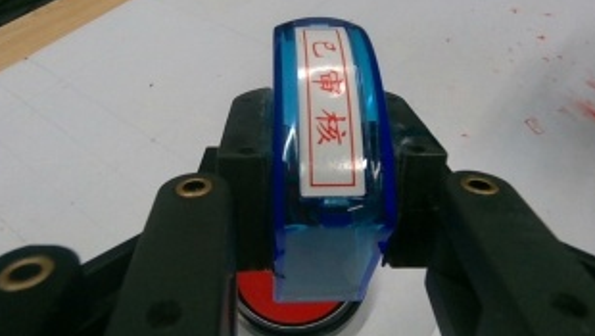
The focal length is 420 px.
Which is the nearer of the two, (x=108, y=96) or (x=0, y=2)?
(x=108, y=96)

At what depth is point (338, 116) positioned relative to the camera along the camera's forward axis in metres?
0.078

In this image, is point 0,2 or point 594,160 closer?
point 594,160

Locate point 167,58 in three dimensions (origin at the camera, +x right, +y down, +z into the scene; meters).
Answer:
(-0.100, -0.085, 0.317)

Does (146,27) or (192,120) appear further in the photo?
(146,27)

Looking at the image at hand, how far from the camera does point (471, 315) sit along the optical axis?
7.0 cm

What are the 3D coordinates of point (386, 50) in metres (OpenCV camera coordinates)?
(0.068, -0.090, 0.317)

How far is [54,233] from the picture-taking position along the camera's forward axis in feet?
0.738

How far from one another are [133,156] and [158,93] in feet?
0.191

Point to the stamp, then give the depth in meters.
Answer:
[329, 152], 0.076 meters

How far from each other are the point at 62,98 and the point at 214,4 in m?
0.152

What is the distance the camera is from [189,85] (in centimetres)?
29.7

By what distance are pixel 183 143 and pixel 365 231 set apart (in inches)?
8.06

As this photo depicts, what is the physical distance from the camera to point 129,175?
248mm

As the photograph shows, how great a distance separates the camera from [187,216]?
67mm

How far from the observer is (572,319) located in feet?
0.159

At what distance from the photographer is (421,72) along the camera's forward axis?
301 mm

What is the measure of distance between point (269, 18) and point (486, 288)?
32.7 cm
